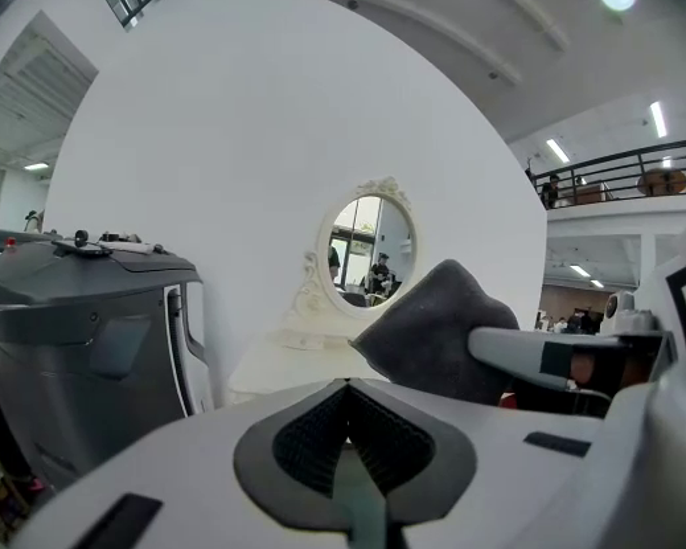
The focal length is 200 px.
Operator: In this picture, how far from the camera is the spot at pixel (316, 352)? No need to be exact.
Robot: 0.79 m.
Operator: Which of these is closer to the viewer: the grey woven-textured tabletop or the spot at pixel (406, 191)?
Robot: Grey woven-textured tabletop not found.
